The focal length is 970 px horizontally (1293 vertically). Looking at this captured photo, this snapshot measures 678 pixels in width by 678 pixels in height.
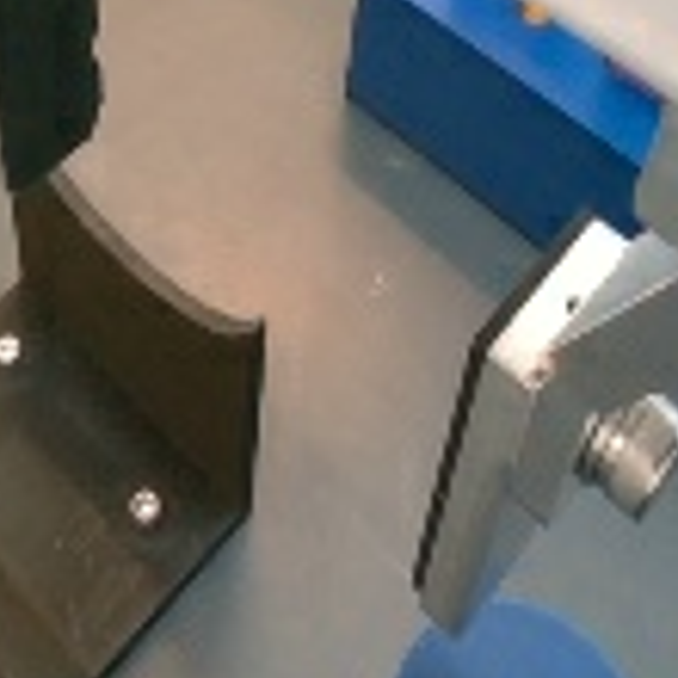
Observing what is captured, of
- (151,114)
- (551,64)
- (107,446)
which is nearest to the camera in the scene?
(107,446)

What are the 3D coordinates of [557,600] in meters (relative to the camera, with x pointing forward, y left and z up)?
(0.339, -0.074, -0.068)

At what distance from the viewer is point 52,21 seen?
136 millimetres

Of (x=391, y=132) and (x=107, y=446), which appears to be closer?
(x=107, y=446)

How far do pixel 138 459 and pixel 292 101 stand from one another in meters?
0.172

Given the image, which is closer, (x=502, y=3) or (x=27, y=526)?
(x=27, y=526)

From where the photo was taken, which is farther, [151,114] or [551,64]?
[151,114]

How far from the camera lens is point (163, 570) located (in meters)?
0.316

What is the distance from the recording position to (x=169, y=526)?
0.325 meters

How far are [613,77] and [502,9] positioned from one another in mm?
49

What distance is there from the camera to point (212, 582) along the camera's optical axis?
12.76 inches

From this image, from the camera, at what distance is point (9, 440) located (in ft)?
1.095

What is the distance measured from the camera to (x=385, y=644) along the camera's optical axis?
32.1cm

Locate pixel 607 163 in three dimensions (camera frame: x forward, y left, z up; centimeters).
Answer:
(38.9, -9.8, 4.8)

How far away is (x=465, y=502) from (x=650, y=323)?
3.3 centimetres

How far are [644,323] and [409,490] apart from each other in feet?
0.853

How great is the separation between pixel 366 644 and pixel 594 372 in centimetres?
22.9

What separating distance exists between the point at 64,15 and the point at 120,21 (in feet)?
1.160

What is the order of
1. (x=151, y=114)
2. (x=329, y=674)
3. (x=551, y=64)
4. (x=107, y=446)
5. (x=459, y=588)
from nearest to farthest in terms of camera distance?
(x=459, y=588) → (x=329, y=674) → (x=107, y=446) → (x=551, y=64) → (x=151, y=114)

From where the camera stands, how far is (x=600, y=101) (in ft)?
1.301

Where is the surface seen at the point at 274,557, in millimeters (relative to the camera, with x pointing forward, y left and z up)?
(332, 23, -57)

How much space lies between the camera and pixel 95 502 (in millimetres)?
326

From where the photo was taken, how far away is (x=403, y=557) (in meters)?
0.340
